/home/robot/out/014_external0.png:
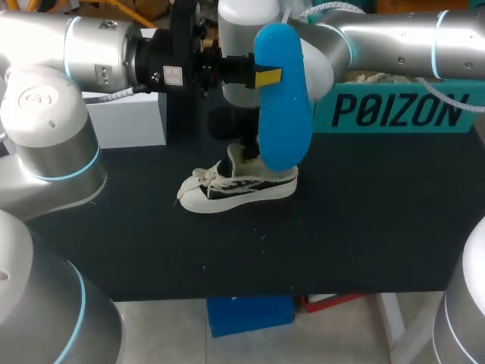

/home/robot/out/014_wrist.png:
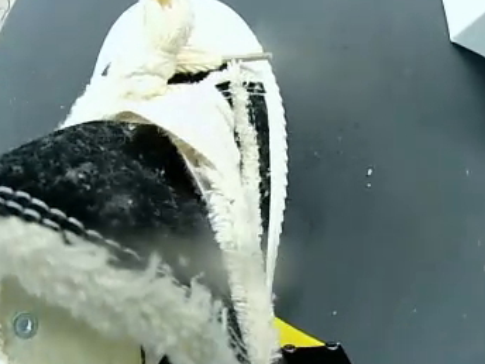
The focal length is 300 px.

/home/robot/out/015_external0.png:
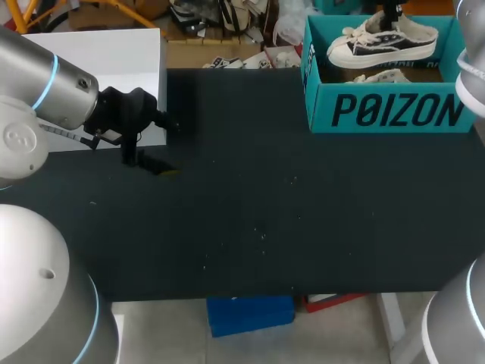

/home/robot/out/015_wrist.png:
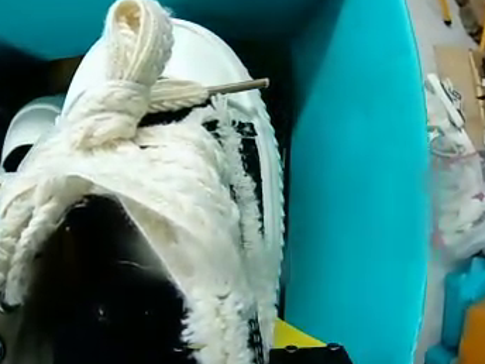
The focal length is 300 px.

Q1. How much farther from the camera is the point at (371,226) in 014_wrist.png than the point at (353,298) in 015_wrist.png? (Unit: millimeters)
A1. 35

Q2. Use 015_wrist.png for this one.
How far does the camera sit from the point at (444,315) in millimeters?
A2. 997

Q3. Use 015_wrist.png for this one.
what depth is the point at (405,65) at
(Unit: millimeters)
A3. 96

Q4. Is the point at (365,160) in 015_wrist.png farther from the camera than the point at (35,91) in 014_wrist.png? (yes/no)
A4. no

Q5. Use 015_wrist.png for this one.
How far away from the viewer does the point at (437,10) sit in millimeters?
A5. 1135

